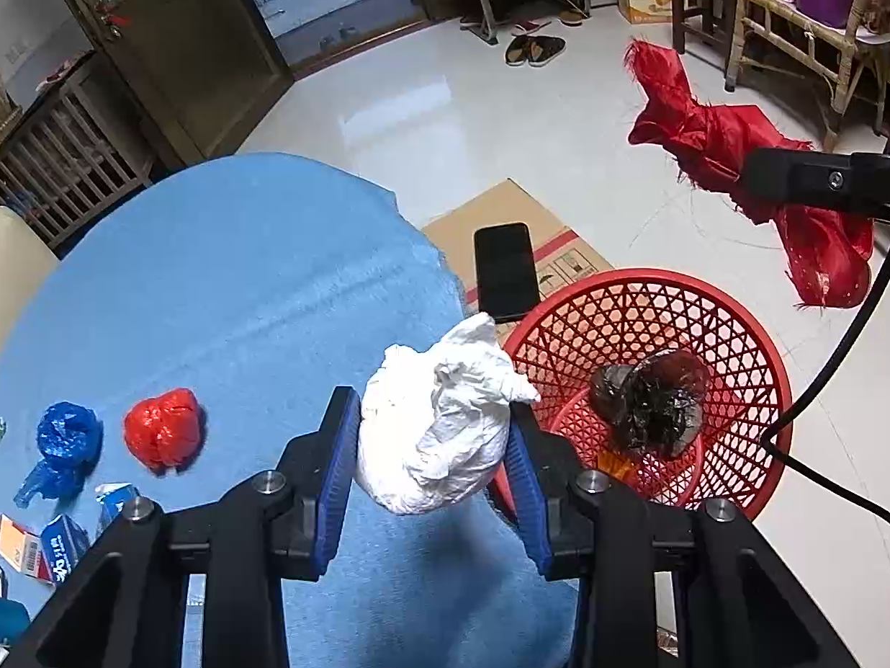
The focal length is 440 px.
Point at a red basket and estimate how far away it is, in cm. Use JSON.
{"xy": [623, 315], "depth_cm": 36.6}
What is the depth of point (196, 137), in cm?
177.7
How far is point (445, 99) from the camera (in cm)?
172.2
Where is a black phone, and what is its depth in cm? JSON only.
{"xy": [502, 251], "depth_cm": 56.8}
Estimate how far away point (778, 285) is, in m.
0.838
